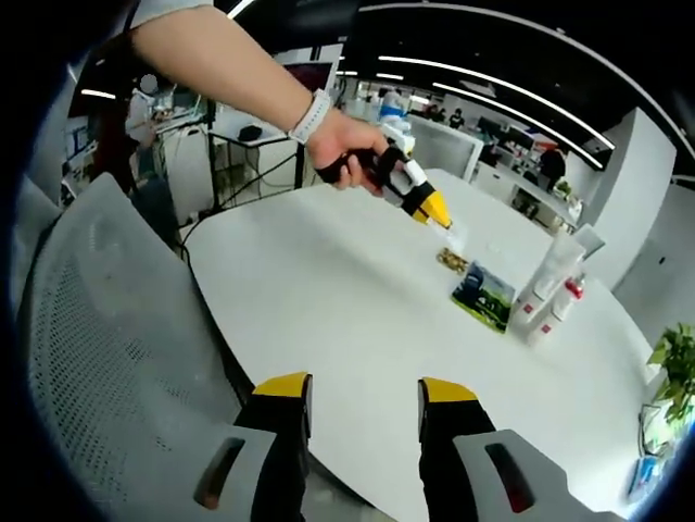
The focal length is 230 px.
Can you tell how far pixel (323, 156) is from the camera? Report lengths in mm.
Approximately 256 millimeters
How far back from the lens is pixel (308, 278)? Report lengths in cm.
Approximately 33 centimeters
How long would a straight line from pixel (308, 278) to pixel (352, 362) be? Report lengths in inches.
Approximately 6 inches
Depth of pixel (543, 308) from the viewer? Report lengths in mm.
Approximately 277 millimeters
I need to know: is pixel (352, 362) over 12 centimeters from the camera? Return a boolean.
True
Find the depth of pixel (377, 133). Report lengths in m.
Approximately 0.25 meters
